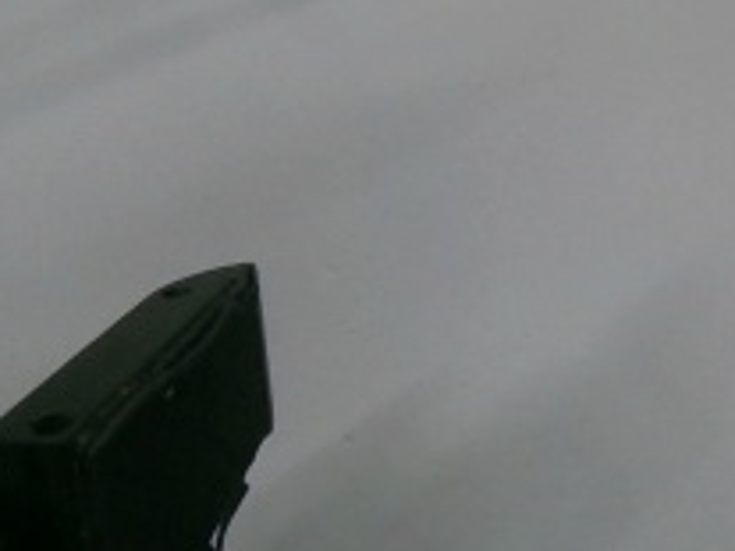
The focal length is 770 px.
Not the pixel distance, the real one: how far is the surface at x=353, y=314 from the surface at x=232, y=467, in cm?
roughly 6.0 centimetres
How far is the surface at x=608, y=12 from me, looking through this camera, in cm?
roughly 18.8 centimetres
What's the camera's distance to the surface at x=353, y=314, in cm?
roughly 14.6 centimetres
Checking: how far is the surface at x=200, y=193 from my camera right now, in cm?
roughly 16.3 centimetres
When you look at this photo, can you tell me which of the two, the surface at x=331, y=474 or the surface at x=232, y=467, is positioned farther away from the camera that took it?
the surface at x=331, y=474
What distance is the surface at x=648, y=417 from the camera at, in cm?
roughly 13.0 centimetres
